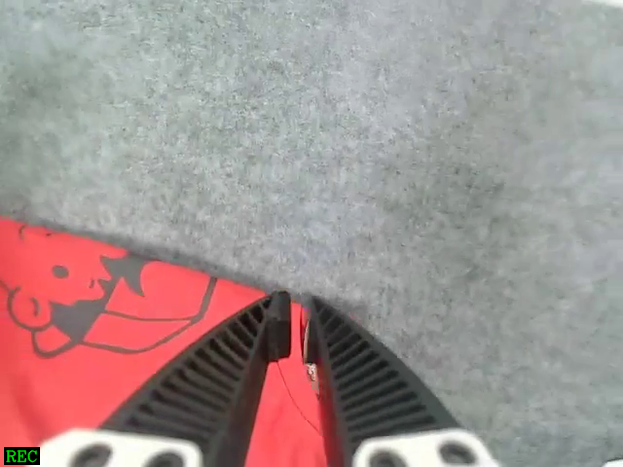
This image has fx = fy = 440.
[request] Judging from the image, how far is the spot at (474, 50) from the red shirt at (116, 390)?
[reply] About 309 mm.
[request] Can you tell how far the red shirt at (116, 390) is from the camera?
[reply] About 248 mm.
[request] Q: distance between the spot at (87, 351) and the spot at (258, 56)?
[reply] About 205 mm.
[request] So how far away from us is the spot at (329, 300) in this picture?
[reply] About 274 mm.
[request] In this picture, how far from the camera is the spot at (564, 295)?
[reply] About 293 mm.
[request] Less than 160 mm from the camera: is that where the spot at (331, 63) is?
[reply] No.
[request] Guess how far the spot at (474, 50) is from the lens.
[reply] About 298 mm.
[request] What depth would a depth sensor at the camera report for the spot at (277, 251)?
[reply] About 273 mm.
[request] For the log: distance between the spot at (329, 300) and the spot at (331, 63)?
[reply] About 153 mm.
